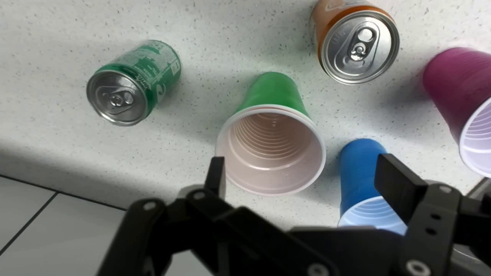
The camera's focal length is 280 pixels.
Query: What's the minimum gripper opening that fits around the green can near 134,82? (in centimeters) Just the number.
Result: 5.9
Query: How far are the blue cup near 358,169 and the magenta cup near 456,84 from each other? (in centimeters) Just the number.
Result: 12.5
Query: If you measured straight from the green cup near 274,90 to the orange Fanta can near 358,47 with a ruler, what would you get? (in centimeters) Just the number.
Result: 8.2
Query: From this vantage point, how far off is the orange Fanta can near 358,47? (in centimeters) Just the number.
Result: 19.9
